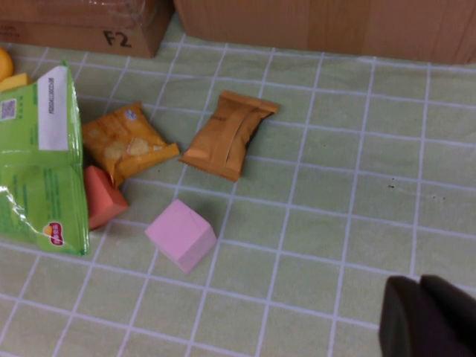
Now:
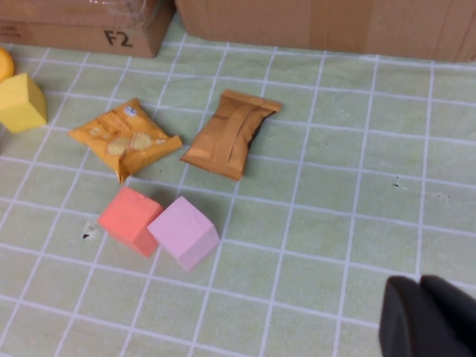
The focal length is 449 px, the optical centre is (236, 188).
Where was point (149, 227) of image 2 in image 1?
[146, 231]
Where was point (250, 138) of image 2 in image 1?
[248, 139]
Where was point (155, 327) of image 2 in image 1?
[152, 326]
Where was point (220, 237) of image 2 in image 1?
[217, 238]
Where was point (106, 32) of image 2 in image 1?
[105, 32]
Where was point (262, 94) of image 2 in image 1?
[260, 95]
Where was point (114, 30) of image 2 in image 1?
[114, 30]
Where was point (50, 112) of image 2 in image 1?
hidden
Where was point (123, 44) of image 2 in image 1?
[122, 44]
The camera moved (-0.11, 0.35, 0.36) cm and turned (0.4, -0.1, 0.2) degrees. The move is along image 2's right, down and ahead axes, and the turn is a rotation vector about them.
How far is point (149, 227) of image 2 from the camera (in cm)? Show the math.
Match in image 1: (146, 231)
Lens distortion: small
Without the rotation = (146, 231) rotated by (-0.4, 0.1, -0.2) degrees = (147, 234)
Disparity in y = 234 - 227 = 7 px, too small to triangulate
Depth: about 33.6 cm
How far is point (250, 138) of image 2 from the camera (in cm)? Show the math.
Match in image 1: (248, 139)
Lens distortion: small
Without the rotation = (248, 139) rotated by (-0.4, 0.1, -0.2) degrees = (249, 142)
Disparity in y = 142 - 138 = 4 px, too small to triangulate
Depth: about 38.4 cm
